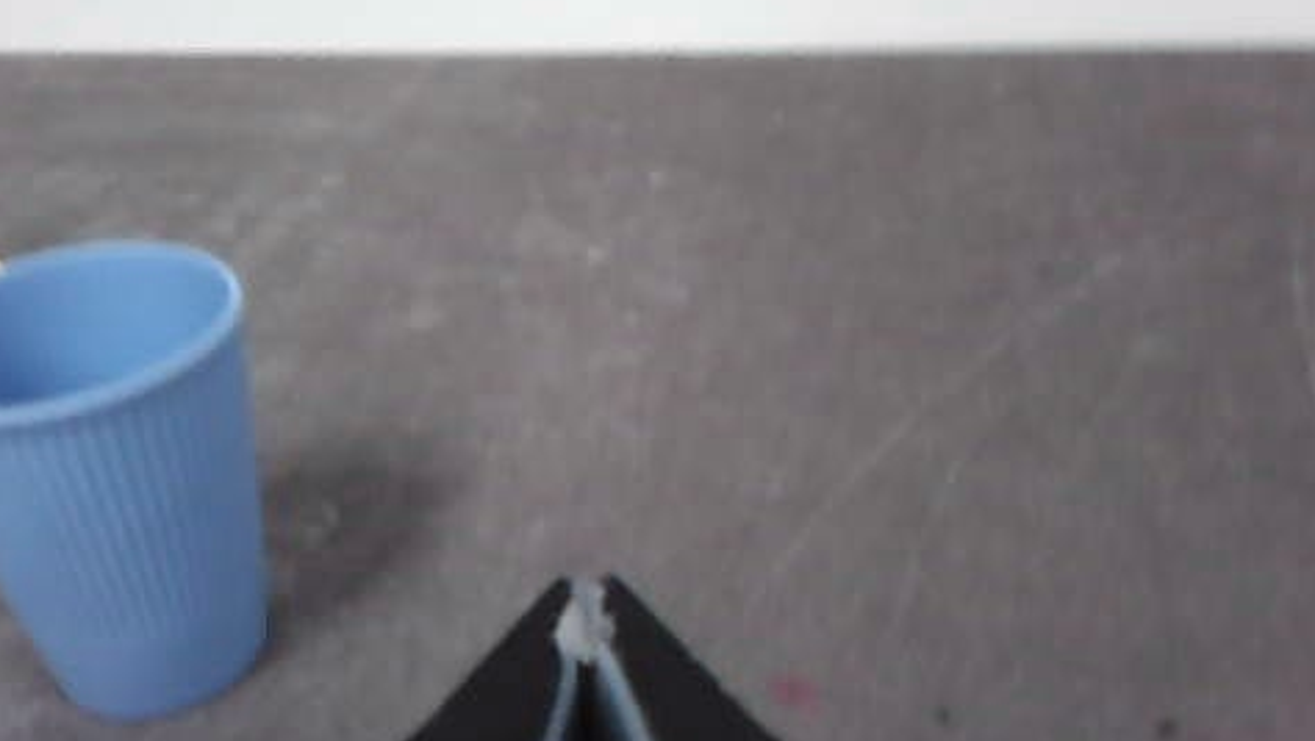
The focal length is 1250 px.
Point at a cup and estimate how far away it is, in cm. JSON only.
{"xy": [84, 473], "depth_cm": 27.5}
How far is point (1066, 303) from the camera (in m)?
0.472
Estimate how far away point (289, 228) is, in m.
0.576
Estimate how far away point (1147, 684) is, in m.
0.315
